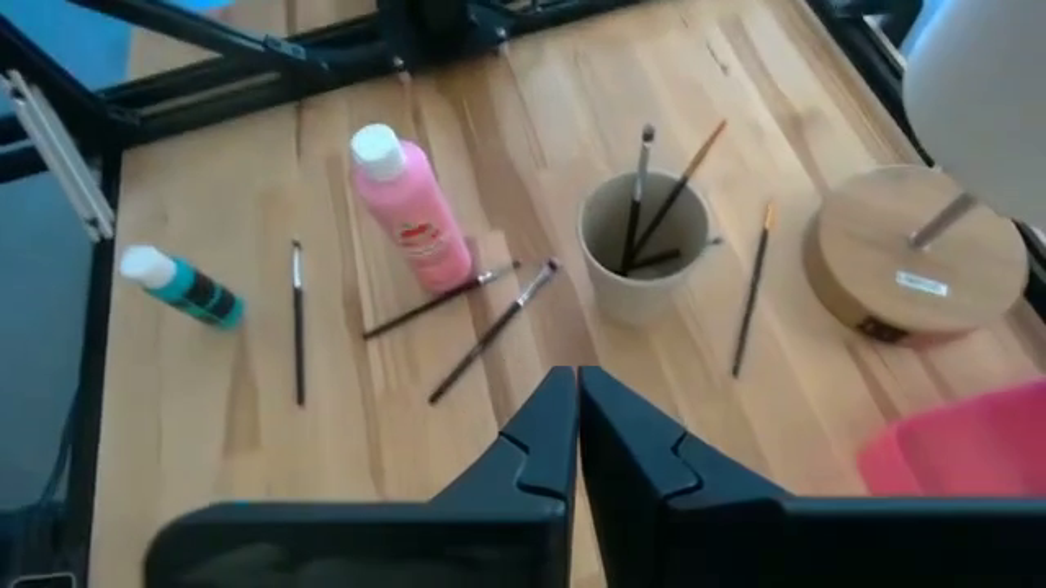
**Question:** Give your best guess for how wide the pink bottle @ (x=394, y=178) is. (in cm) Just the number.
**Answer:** 4.4

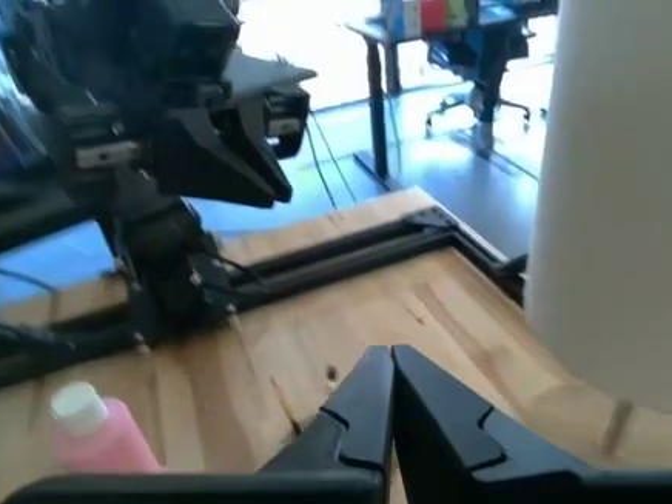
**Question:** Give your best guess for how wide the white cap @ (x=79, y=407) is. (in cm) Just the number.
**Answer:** 3.4

